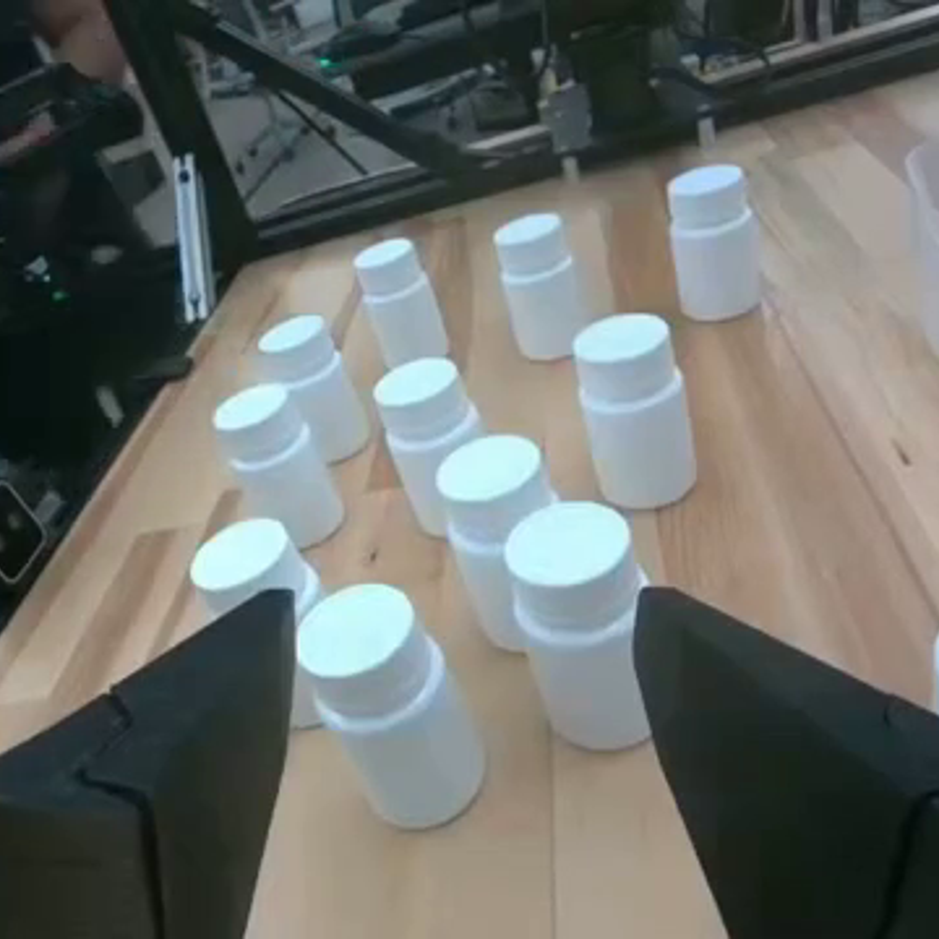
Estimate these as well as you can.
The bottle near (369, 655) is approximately 0.036 m in width.
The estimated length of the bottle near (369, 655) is 0.077 m.
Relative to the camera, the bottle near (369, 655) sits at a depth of 0.227 m.
